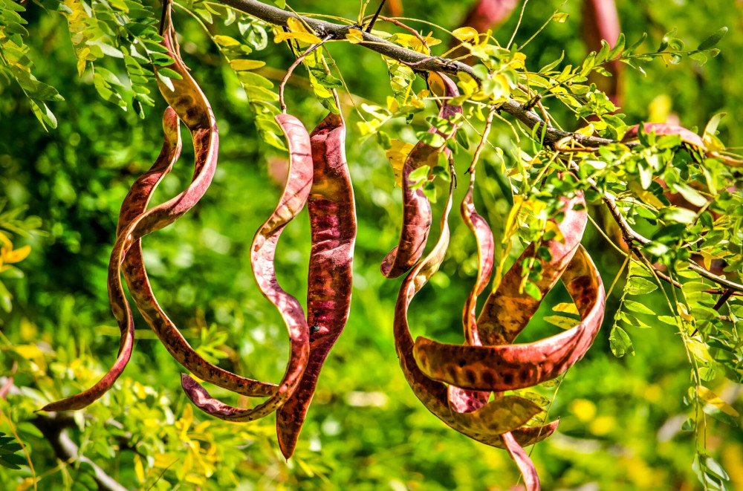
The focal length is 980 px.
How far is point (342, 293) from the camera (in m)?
0.621
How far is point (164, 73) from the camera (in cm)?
61.6
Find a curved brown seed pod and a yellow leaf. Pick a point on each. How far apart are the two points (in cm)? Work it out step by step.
Curved brown seed pod: pixel (324, 267), depth ≈ 61.9 cm
Yellow leaf: pixel (398, 158), depth ≈ 69.2 cm
Offset in the image plane ≈ 9.0 cm
Depth offset = 69.2 − 61.9 = 7.3 cm
Total distance = √(offset in the image plane² + depth offset²) = √(9.0² + 7.3²) = 11.6 cm
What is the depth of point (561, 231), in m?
0.582
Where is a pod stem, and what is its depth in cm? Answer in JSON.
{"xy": [293, 67], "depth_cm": 63.3}
